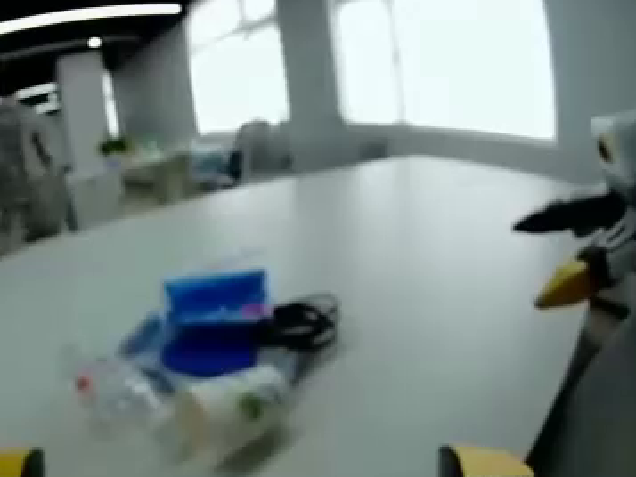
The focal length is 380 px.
3D dist pixel 40,390 to pixel 268,89 (mm): 3728
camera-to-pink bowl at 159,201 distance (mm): not in the image
the white table at 399,235 ↔ pixel 277,307 distance (mm): 408
real distance pixel 161,289 to pixel 264,79 (mm): 3505
blue packet pixel: 218,301
